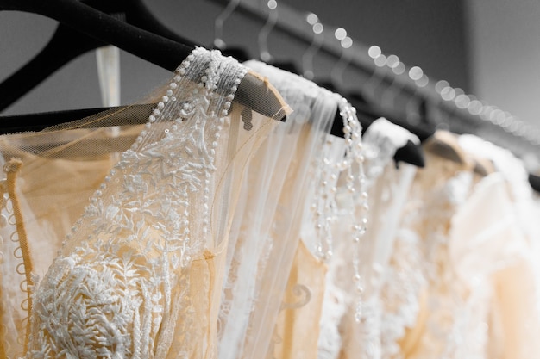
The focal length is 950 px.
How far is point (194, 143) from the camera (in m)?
0.880
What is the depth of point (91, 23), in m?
0.899
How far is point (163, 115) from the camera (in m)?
0.887
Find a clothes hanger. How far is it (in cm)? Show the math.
Position in the image: (365, 107)
Endpoints: (334, 33), (415, 165)
Span in pixels = sqrt((415 - 334)^2 + (165 - 33)^2) = 155 px
Actual span ≈ 19.6 cm
Depth = focal length * actual span / span in pixels = 950 * 19.6 / 155 = 120.1 cm
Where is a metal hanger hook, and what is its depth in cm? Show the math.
Position in the image: (312, 46)
Endpoints: (307, 78), (317, 15)
Span in pixels = sqrt((317 - 307)^2 + (78 - 15)^2) = 64 px
Actual span ≈ 9.1 cm
Depth = focal length * actual span / span in pixels = 950 * 9.1 / 64 = 135.1 cm
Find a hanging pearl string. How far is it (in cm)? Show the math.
Position in the image: (354, 192)
Endpoints: (350, 104), (361, 319)
Span in pixels = sqrt((361 - 350)^2 + (319 - 104)^2) = 215 px
Actual span ≈ 21.6 cm
Depth = focal length * actual span / span in pixels = 950 * 21.6 / 215 = 95.4 cm
